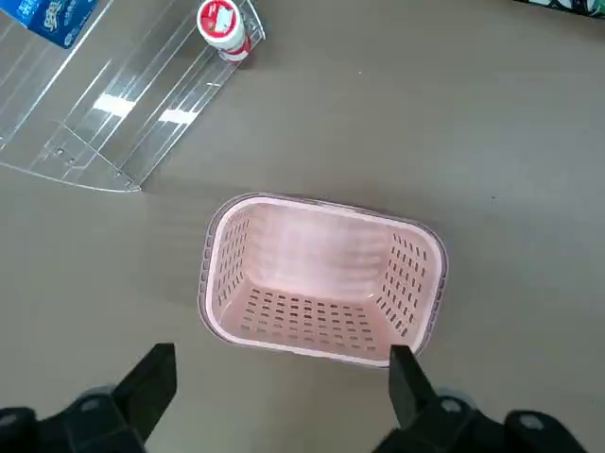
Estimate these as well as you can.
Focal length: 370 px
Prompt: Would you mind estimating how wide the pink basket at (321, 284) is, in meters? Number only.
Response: 0.20

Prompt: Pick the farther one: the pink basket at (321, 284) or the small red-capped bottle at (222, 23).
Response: pink basket

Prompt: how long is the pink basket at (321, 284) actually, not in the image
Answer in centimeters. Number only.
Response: 30

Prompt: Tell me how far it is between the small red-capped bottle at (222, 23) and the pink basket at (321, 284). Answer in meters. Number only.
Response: 0.41

